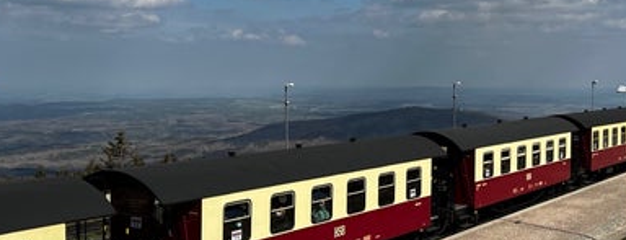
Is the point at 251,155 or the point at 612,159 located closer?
the point at 251,155

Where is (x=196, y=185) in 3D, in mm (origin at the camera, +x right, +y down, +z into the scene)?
(-2521, 1426, 16474)

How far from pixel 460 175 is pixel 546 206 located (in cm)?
660

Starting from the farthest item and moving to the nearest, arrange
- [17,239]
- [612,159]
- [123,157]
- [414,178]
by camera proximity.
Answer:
1. [123,157]
2. [612,159]
3. [414,178]
4. [17,239]

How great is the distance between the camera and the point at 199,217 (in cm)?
1639

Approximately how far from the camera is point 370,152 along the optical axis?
2214cm

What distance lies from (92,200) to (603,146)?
30.6m

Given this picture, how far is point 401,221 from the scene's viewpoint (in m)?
23.1

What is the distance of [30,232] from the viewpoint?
13.7m

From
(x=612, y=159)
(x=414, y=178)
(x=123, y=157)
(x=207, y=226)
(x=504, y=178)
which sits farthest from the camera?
(x=123, y=157)

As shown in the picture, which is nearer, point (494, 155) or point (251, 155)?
point (251, 155)

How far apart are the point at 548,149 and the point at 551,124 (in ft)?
5.52

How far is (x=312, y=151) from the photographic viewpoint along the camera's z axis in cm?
2083

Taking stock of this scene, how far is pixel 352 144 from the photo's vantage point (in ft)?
73.9

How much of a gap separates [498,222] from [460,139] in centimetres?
391

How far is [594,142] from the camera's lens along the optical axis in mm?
36812

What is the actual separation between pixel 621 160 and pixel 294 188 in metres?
28.1

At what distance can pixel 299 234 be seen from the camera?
753 inches

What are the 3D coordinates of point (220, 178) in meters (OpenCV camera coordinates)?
(-2.08, 1.34, 17.13)

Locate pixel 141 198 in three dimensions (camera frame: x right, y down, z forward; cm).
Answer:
(-370, 170, 1650)

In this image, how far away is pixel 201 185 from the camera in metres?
16.6

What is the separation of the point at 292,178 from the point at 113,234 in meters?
4.40
